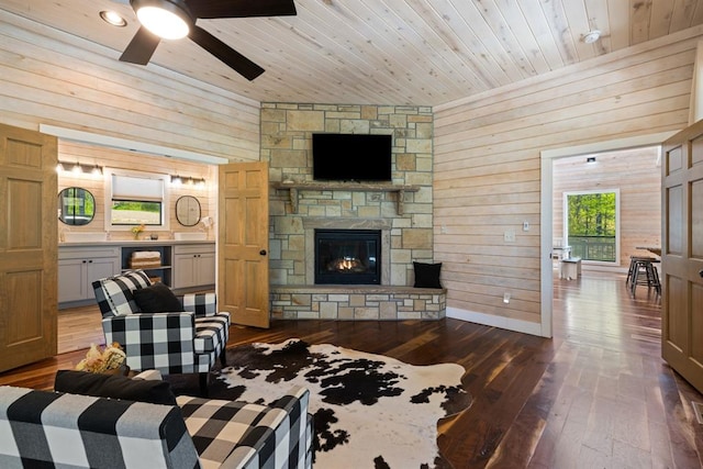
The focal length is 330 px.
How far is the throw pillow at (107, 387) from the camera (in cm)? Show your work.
Edges: (54, 379), (174, 394)
True size ≈ 33.7 cm
Apparent size = √((174 − 54)² + (394 − 379)²) = 121 px
Distance from the camera = focal length × true size / apparent size = 330 × 33.7 / 121 = 91.9 cm
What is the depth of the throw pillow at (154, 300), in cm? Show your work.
Edges: (133, 299), (177, 297)
True size ≈ 34.0 cm
Apparent size = √((177 − 133)² + (299 − 297)²) = 44 px
Distance from the camera = focal length × true size / apparent size = 330 × 34.0 / 44 = 255.0 cm
